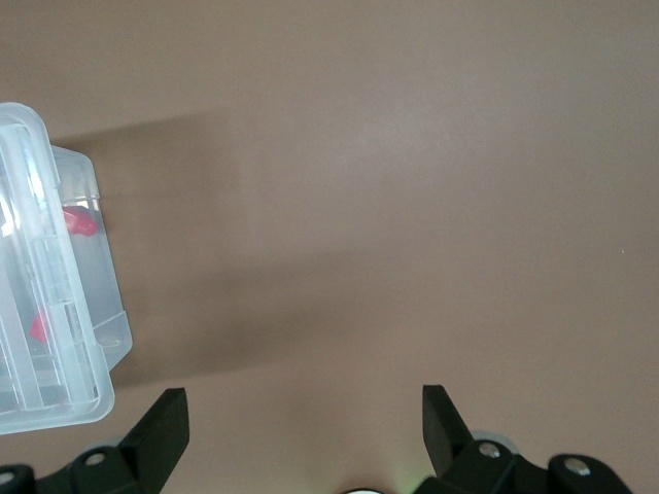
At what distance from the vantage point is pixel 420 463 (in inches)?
26.75

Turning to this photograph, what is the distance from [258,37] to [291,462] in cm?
69.6

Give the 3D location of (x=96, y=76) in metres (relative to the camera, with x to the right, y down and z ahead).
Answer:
(-0.363, -0.265, 0.607)

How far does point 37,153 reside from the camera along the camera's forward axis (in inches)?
17.82

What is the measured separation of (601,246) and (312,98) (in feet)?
1.64

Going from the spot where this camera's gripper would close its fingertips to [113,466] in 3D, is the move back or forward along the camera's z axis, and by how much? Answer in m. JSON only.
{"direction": "back", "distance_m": 0.063}

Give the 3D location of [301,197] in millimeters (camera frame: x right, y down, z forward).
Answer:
(-48, -80, 623)

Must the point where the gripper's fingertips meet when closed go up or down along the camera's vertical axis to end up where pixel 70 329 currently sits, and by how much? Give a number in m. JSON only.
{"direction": "down", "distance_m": 0.039}

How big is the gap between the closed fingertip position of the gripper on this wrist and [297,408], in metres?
0.56

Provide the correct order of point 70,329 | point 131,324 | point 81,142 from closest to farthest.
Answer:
point 70,329
point 81,142
point 131,324

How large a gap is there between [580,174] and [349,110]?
36.1 centimetres

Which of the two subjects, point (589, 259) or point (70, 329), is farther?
point (589, 259)

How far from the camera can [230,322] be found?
66.1 centimetres

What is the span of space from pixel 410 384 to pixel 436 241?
24.2cm

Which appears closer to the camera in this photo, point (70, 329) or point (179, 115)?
point (70, 329)

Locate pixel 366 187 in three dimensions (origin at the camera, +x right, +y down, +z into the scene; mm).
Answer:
(52, -94, 615)

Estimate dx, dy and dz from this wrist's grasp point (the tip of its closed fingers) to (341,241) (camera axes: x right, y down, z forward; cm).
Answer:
(2.5, -7.1, 46.6)

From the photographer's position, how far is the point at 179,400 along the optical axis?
14.9 centimetres

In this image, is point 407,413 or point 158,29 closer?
point 158,29

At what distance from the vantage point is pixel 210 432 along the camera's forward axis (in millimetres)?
690

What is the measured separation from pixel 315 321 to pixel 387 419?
0.21 metres

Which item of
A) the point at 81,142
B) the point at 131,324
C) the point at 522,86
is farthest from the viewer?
the point at 131,324

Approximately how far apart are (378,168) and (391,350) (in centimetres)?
29.4

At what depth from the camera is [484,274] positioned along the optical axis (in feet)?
2.05

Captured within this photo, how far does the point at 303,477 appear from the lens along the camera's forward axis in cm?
69.4

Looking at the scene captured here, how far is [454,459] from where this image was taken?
0.365 feet

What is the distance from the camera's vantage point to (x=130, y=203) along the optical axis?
0.64m
